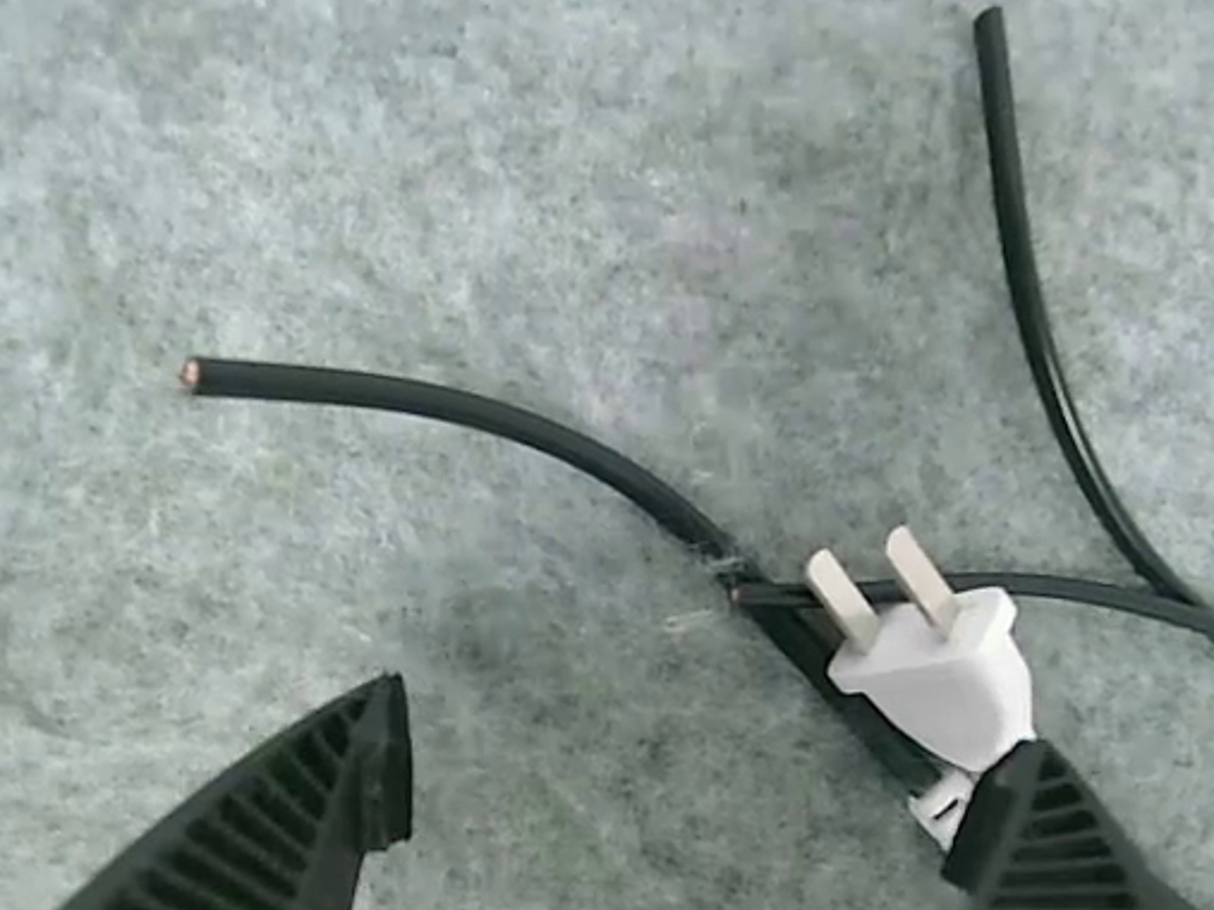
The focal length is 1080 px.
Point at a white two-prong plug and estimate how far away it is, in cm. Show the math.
Position in the image: (939, 662)
Opposite edges: (875, 703), (1013, 618)
Apparent size = sqrt((1013 - 875)**2 + (703 - 618)**2) = 162 px
True size ~ 2.2 cm
Distance from the camera = focal length * true size / apparent size = 1080 * 2.2 / 162 = 14.7 cm
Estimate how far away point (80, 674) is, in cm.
14.3
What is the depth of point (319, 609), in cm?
14.9
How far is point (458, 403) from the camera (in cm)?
15.3
